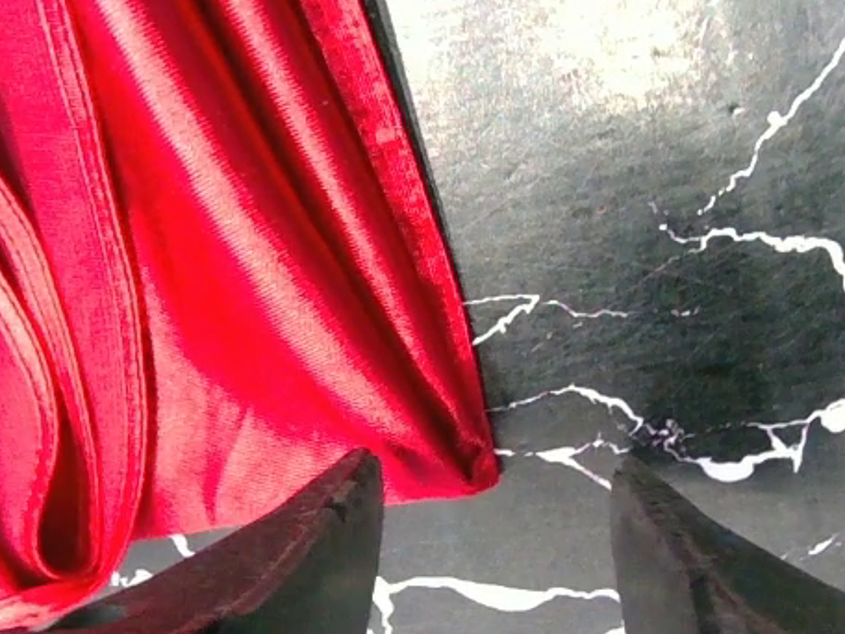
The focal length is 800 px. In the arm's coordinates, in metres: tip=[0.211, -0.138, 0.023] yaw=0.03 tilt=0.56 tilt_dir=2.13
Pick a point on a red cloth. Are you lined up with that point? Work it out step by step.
Red cloth: pixel (80, 180)
Going straight down, the gripper lands at: (513, 438)
Gap right in the picture ≈ -0.083 m
Gap up in the picture ≈ 0.048 m
Picture right, in the arm's axes = (cos(yaw), sin(yaw)) = (cos(0.03), sin(0.03)) = (1.000, 0.030)
Picture up, in the arm's axes = (-sin(yaw), cos(yaw)) = (-0.030, 1.000)
Move = gap right × picture right + gap up × picture up = -0.083 × (1.000, 0.030) + 0.048 × (-0.030, 1.000) = (-0.084, 0.046) m
Target = tip + move = (0.211, -0.138) + (-0.084, 0.046) = (0.127, -0.092) m
Length of the move = √((-0.084)² + 0.046²) = 0.096 m
Lined up (within 0.02 m)? 0.096 ≥ 0.02, so no
